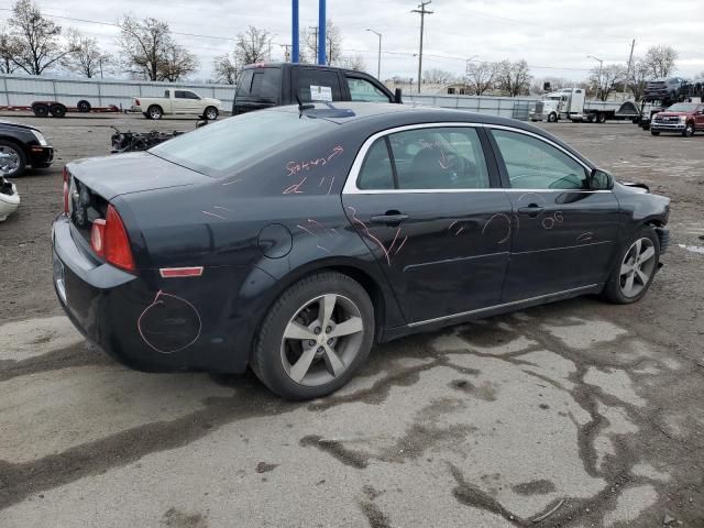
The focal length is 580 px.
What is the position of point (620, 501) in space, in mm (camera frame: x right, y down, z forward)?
(1184, 1044, 2535)

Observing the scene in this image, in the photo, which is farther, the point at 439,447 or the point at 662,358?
the point at 662,358

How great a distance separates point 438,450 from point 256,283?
1.21 metres

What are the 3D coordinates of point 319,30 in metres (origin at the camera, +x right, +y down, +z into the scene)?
(-0.94, -6.74, 16.61)

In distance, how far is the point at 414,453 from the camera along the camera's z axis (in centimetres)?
280

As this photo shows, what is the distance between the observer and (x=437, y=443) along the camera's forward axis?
289 cm

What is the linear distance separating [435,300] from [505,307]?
2.22 feet

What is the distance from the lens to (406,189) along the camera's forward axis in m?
3.37

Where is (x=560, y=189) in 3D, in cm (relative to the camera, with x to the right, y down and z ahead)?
(150, -53, 413)

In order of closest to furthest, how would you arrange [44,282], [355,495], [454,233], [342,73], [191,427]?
[355,495], [191,427], [454,233], [44,282], [342,73]

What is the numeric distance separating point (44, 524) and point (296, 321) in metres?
1.45

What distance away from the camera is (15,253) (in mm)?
5879

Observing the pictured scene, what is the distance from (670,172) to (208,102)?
26.9m

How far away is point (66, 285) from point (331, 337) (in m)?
1.42

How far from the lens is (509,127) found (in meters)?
3.94

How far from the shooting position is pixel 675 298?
17.1 feet

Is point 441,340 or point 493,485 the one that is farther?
point 441,340

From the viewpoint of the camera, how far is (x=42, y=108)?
31.0m

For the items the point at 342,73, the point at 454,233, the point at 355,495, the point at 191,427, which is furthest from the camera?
the point at 342,73

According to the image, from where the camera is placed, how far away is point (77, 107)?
36.7 meters

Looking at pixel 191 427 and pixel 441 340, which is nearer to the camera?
pixel 191 427

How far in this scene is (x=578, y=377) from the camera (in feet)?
12.0

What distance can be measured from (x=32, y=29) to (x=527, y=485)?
231 ft
